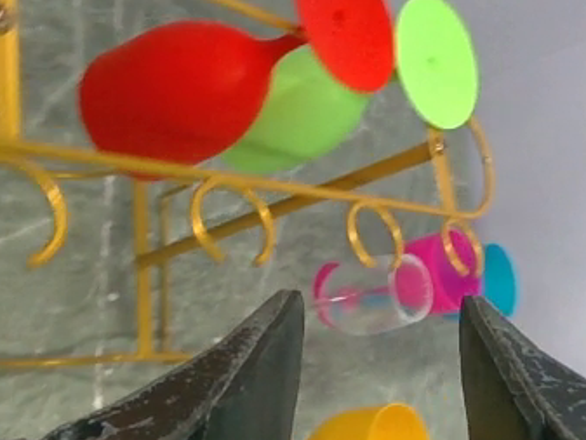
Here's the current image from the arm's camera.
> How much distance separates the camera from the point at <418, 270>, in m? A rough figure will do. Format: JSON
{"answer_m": 0.59}
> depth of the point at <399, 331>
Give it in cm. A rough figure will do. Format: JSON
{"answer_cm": 84}
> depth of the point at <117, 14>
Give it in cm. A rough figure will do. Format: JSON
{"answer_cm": 65}
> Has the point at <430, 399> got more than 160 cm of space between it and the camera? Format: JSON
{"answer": false}
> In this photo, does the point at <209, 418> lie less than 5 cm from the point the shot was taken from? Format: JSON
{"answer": false}
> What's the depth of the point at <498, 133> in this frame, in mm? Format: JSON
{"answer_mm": 1072}
